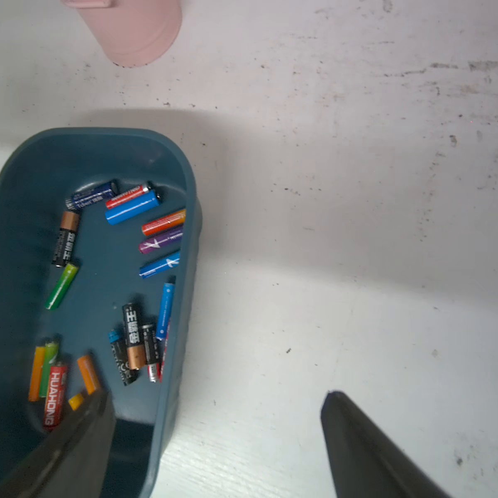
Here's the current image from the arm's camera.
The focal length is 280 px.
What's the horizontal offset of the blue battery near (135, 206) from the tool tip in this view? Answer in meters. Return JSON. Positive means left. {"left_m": 0.067}
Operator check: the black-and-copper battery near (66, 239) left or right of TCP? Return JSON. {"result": "left"}
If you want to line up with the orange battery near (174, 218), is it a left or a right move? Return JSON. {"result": "left"}
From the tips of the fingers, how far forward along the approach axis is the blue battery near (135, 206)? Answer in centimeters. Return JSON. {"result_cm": 17.2}
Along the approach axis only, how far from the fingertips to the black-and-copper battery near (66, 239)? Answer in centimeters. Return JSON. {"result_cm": 16.7}
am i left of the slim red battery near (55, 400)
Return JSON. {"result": false}
